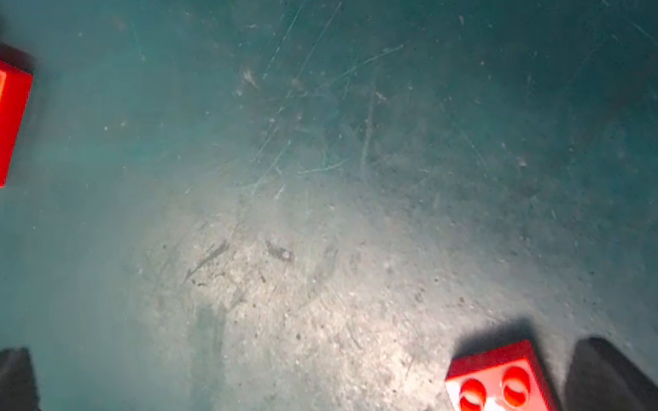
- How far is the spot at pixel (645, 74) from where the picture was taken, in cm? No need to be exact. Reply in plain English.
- From the viewpoint of this photo, the spot at pixel (645, 74) is 22 centimetres away.
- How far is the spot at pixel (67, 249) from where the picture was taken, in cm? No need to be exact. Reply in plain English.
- From the viewpoint of this photo, the spot at pixel (67, 249) is 31 centimetres away.
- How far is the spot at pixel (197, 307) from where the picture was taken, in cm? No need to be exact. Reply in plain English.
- From the viewpoint of this photo, the spot at pixel (197, 307) is 29 centimetres away.
